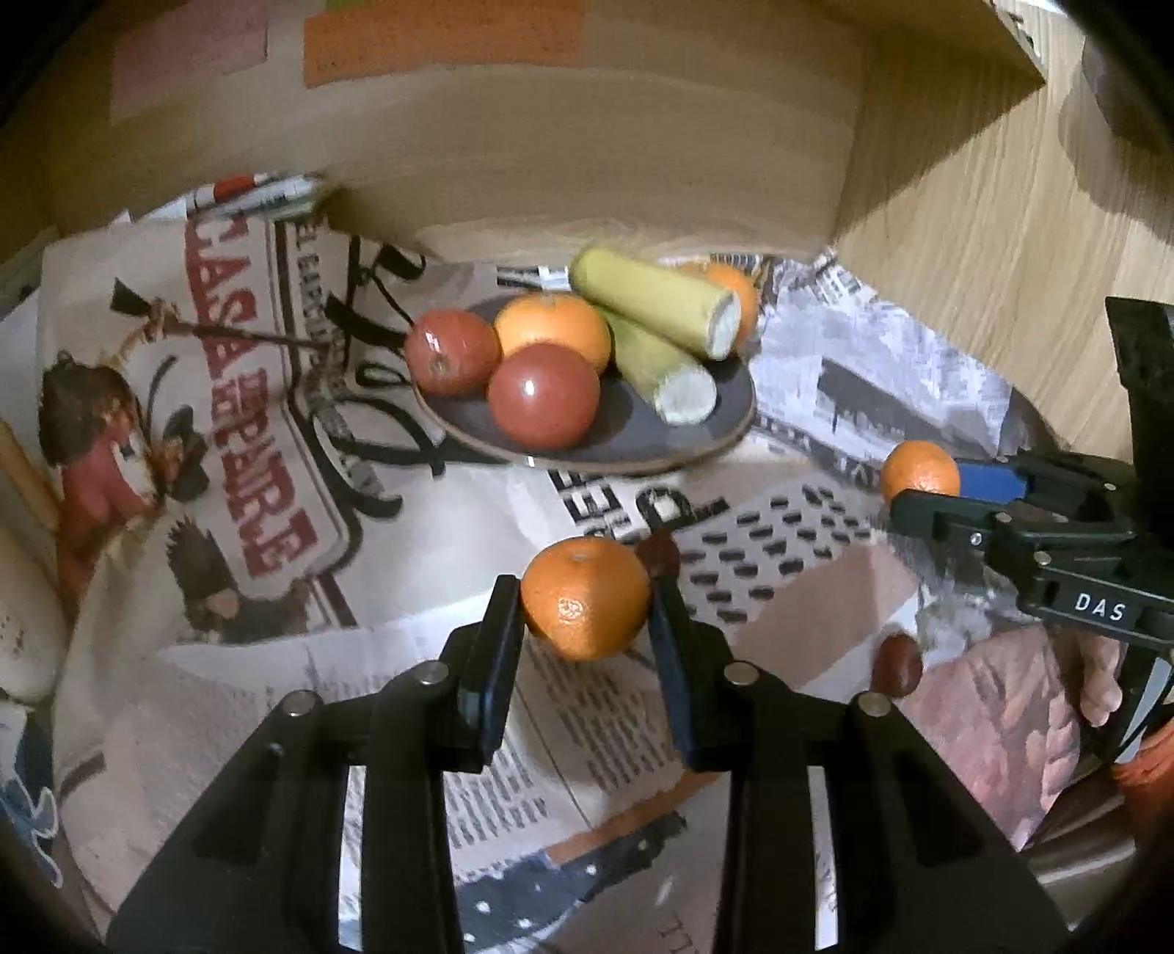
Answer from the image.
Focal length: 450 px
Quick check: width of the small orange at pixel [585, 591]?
1.2 inches
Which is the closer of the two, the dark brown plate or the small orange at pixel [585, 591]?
The small orange
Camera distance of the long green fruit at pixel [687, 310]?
7.7 inches
